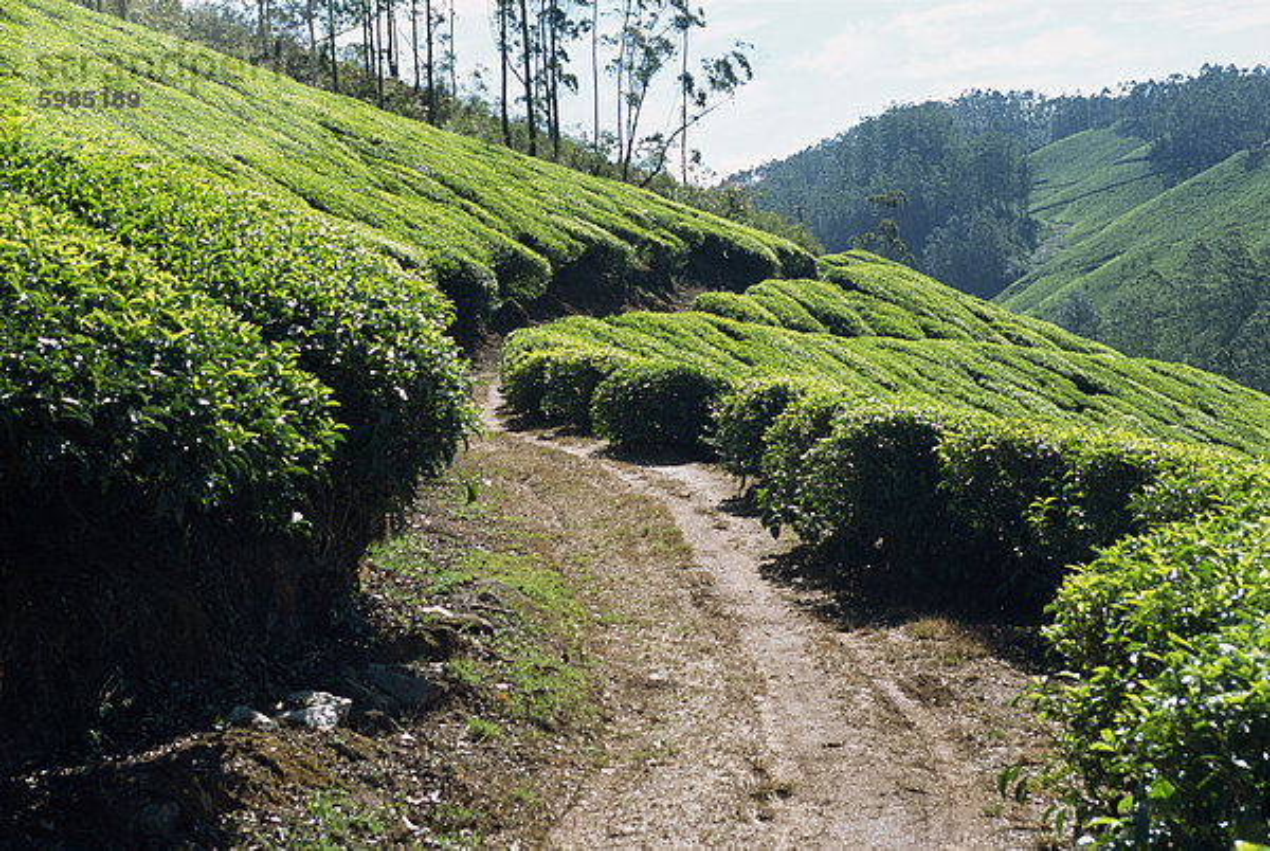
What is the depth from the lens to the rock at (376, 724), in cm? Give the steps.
Edges: (349, 725), (396, 719)
Physical size parallel to the image plane ~ 25.5 cm
Size in pixels = sqrt((396 - 349)**2 + (725 - 719)**2) = 47 px
Focal length ~ 960 px
Depth = focal length * physical size / size in pixels = 960 * 25.5 / 47 = 520.9 cm
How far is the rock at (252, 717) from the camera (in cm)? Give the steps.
Edges: (226, 716), (277, 723)
Physical size parallel to the image plane ~ 25.1 cm
Size in pixels = sqrt((277 - 226)**2 + (723 - 716)**2) = 51 px
Depth = focal length * physical size / size in pixels = 960 * 25.1 / 51 = 472.5 cm
